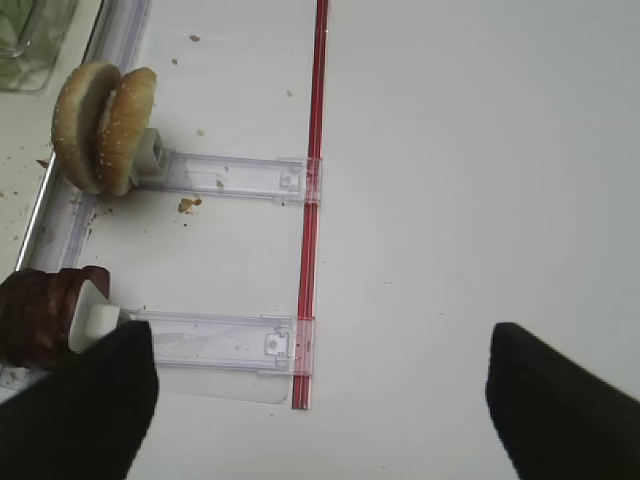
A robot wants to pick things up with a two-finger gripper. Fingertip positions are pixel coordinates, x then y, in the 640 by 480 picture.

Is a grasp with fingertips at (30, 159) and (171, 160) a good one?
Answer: Yes

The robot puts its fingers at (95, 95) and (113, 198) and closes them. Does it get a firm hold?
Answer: No

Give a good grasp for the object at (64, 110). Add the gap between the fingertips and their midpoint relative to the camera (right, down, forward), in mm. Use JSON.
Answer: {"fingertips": [[48, 121], [175, 134]], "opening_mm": 80, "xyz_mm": [-135, -62, 314]}

